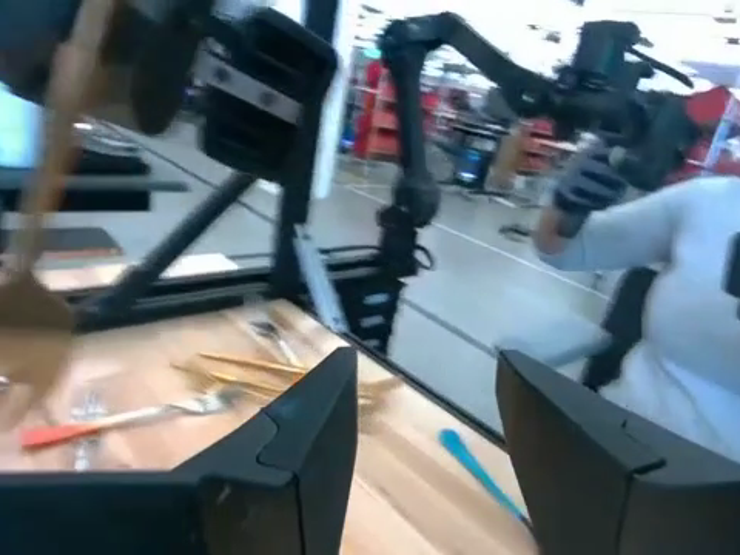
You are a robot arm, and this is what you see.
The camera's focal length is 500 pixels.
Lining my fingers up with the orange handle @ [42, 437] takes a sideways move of 27.0 centimeters left.
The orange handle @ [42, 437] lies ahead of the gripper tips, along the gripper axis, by 21.5 centimeters.
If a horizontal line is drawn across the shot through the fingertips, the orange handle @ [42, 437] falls below it.
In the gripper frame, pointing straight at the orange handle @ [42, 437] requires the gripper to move down.
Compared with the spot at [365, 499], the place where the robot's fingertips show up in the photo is higher.
